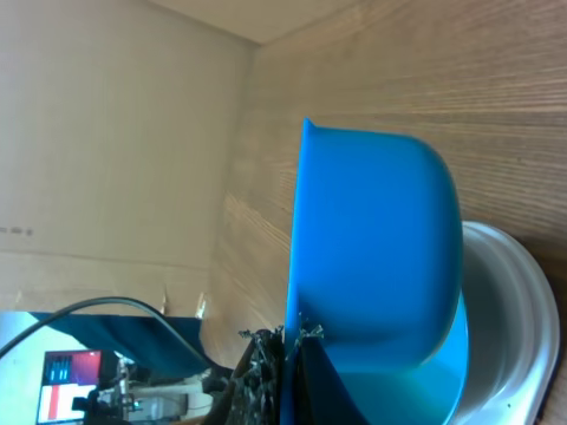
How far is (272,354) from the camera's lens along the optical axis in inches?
3.07

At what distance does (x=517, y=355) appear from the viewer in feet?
0.796

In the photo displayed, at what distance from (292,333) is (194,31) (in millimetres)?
985

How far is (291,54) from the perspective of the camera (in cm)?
75.4

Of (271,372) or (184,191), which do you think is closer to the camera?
(271,372)

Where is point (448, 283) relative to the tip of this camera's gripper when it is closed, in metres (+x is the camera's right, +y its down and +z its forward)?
(0.042, -0.015, 0.008)

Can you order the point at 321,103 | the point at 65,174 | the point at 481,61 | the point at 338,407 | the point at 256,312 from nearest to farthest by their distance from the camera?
the point at 338,407, the point at 481,61, the point at 321,103, the point at 256,312, the point at 65,174

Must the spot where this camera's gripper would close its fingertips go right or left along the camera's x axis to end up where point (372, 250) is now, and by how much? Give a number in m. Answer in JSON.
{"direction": "right", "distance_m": 0.021}

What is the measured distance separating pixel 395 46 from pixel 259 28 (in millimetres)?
450

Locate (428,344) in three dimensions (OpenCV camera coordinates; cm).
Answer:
(3.9, 3.6, 10.2)

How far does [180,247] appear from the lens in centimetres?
106.2

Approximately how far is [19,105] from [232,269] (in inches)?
23.11

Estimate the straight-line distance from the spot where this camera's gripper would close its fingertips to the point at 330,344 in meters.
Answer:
0.011

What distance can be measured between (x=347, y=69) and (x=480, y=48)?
23.0 cm

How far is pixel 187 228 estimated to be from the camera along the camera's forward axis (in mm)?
1055

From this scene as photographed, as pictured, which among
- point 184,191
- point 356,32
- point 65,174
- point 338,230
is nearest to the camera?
point 338,230

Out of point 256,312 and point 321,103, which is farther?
point 256,312

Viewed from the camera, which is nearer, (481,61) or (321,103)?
(481,61)

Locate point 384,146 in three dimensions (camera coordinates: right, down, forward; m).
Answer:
(0.031, -0.020, 0.116)

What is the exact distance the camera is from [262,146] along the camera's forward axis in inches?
32.14

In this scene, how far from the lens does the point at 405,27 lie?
1.464ft

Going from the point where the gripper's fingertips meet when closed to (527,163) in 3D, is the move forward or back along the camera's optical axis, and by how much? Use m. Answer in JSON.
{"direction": "forward", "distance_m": 0.195}

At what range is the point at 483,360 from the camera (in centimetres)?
21.8

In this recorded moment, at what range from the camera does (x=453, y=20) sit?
380 millimetres

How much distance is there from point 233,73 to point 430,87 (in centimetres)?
69.4

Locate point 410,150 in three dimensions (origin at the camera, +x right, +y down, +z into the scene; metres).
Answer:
(0.039, -0.019, 0.116)

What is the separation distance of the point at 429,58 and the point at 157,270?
0.886 metres
